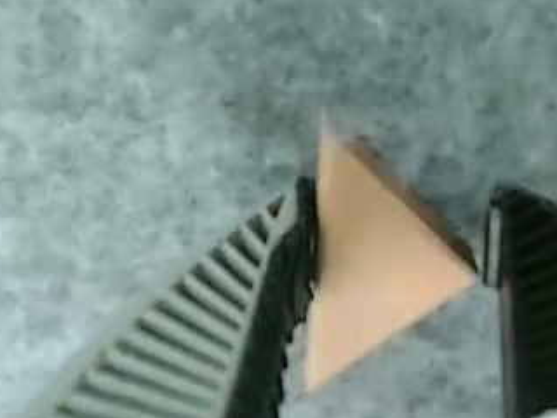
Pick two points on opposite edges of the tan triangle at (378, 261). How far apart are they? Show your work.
Real size ~ 2.4 cm
Edge pixels: (317, 257), (473, 268)
Apparent size = sqrt((473 - 317)**2 + (268 - 257)**2) = 156 px
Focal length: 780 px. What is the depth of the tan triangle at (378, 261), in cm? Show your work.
Distance = focal length * real size / apparent size = 780 * 2.4 / 156 = 12.0 cm
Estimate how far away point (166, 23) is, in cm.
10.6
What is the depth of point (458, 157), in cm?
11.7
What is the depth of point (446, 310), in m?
0.130
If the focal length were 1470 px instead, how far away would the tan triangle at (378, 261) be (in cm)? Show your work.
Distance = focal length * real size / apparent size = 1470 * 2.4 / 156 = 22.6 cm
